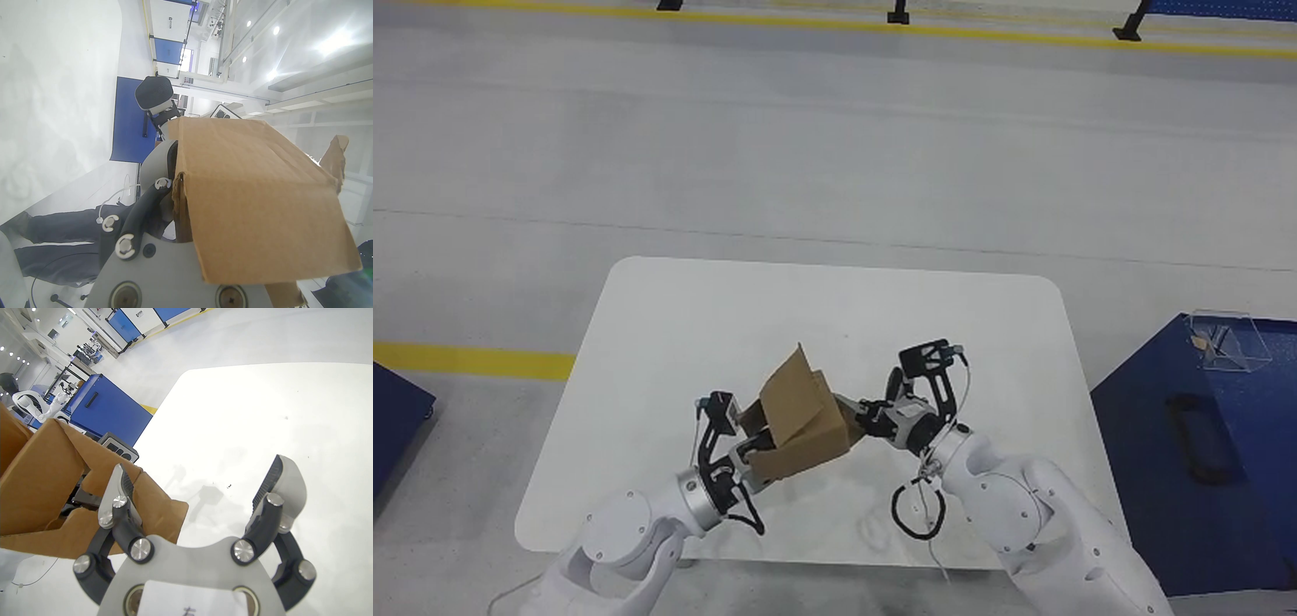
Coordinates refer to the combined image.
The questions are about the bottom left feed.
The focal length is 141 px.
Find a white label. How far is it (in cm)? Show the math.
Location: (187, 597)
Edge pixels: (140, 598), (247, 598)
Apparent size = 247 − 140 = 107 px
Actual size ≈ 3.5 cm
Depth = focal length × actual size ÷ apparent size = 141 × 3.5 ÷ 107 = 4.6 cm
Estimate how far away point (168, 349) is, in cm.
282.1
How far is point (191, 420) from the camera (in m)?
0.490
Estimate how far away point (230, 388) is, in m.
0.455
